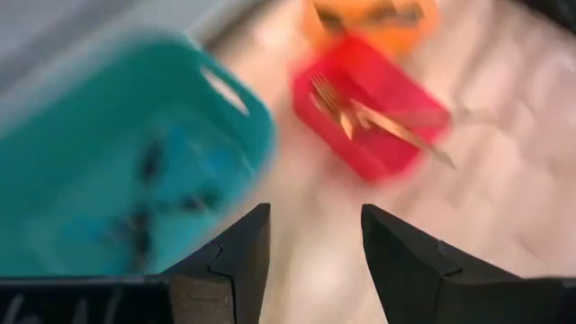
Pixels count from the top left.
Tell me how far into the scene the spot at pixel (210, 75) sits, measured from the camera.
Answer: It's 30.8 centimeters away.
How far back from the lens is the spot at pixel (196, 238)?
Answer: 33.6 centimeters from the camera.
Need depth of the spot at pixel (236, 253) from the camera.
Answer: Somewhere near 6.7 centimeters.
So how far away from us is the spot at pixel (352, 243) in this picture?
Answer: I'd say 36.2 centimeters.
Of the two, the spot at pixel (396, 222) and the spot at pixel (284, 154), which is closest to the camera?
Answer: The spot at pixel (396, 222) is the nearer one.
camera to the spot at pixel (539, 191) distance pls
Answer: I'd say 41.6 centimeters.
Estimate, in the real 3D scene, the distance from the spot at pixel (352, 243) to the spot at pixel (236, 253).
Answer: About 31.8 centimeters, straight-line.
